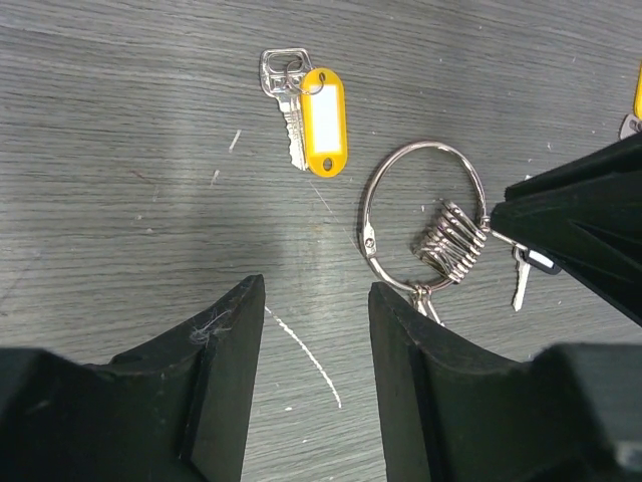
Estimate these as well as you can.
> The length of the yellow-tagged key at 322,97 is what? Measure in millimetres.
48 mm.
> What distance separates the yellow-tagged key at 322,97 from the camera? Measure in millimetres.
Close to 178 mm.
